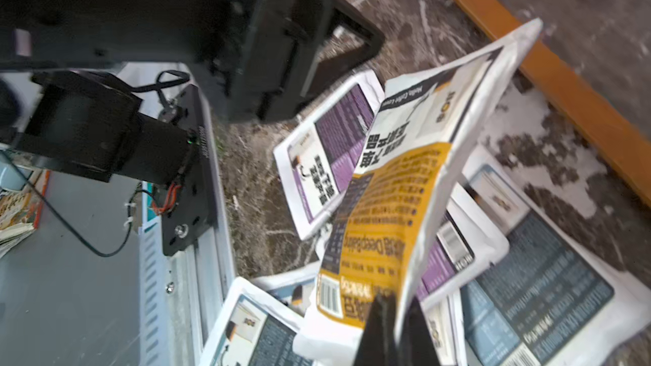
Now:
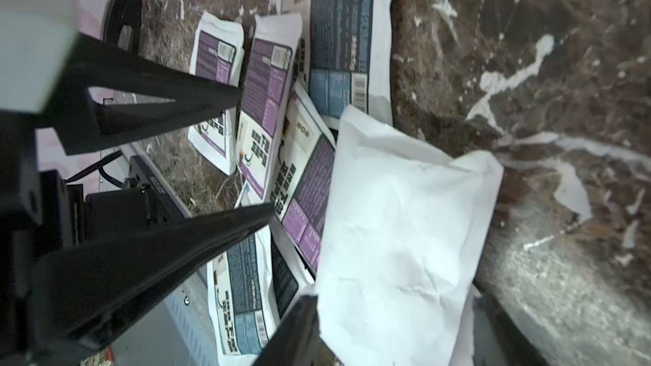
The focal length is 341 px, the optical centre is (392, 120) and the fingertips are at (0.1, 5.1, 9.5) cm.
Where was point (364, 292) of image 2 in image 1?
out of view
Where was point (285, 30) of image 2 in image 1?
[473, 223]
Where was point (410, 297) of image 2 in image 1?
out of view
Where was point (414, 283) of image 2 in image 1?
out of view
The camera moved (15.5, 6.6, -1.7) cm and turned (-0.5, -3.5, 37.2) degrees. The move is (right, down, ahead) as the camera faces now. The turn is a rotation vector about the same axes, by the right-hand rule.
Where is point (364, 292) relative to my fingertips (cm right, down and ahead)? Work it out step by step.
Same point in image 1: out of view, so can't triangulate
Estimated depth ≈ 16.4 cm
Right of the camera ≈ -1.4 cm
Down from the camera ≈ 7.7 cm
Offset = (right, down, depth) - fingertips = (-1.4, 7.7, 16.4) - (0.1, 5.1, 9.5) = (-1.5, 2.6, 6.9) cm
Is that point where the fingertips would close? no
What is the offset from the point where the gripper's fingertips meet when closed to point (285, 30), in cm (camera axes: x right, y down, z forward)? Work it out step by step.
Same point in image 1: (473, 223)
Lens distortion: small
Corrected for the turn = (473, 223) rotated by (0.5, 3.5, -37.2) degrees = (540, 144)
Shift in x = 540 - 285 = 255 px
Pixels from centre = 540 - 392 = 148 px
Depth = (focal length × move right - pixels from centre × move ahead) / shift = (341 × 15.5 - 148 × (-1.7)) / 255 = (5285.5 - (-251.6)) / 255 = 5537.1 / 255 = 21.7 cm
Right of the camera ≈ -6.9 cm
Down from the camera ≈ -5.4 cm
Offset = (right, down, depth) - fingertips = (-6.9, -5.4, 21.7) - (0.1, 5.1, 9.5) = (-7.0, -10.5, 12.2) cm
Is that point where the fingertips would close? no
